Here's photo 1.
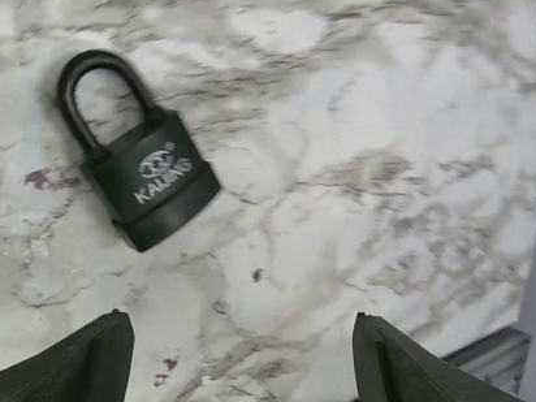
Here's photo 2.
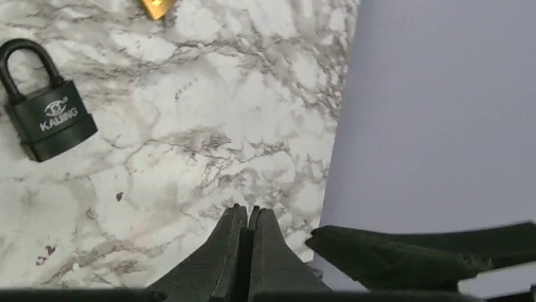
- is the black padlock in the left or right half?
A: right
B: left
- B
